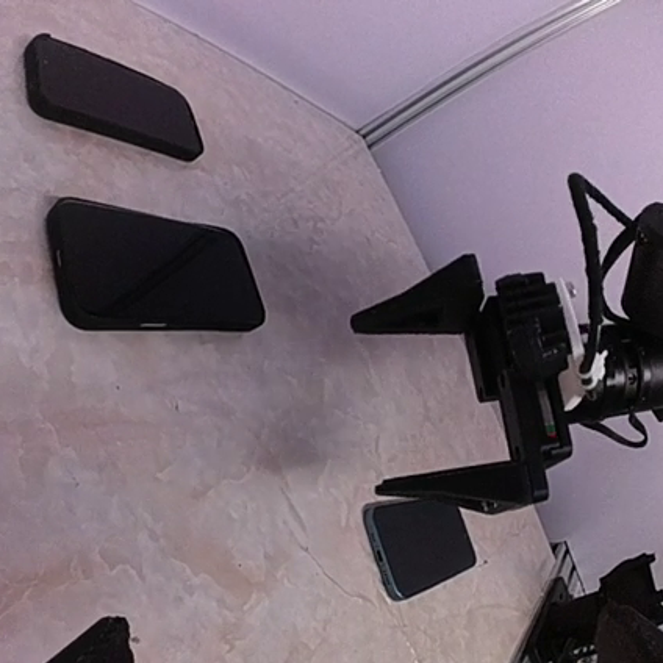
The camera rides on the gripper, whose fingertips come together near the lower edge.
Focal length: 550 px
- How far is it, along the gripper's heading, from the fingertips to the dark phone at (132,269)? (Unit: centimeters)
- 21.3 centimeters
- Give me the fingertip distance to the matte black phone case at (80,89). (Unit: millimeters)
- 357 millimeters
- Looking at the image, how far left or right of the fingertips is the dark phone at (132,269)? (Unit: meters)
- left: 0.122 meters
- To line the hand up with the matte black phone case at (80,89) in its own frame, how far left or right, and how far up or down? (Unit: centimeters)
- left: 17.9 centimeters and up: 12.5 centimeters
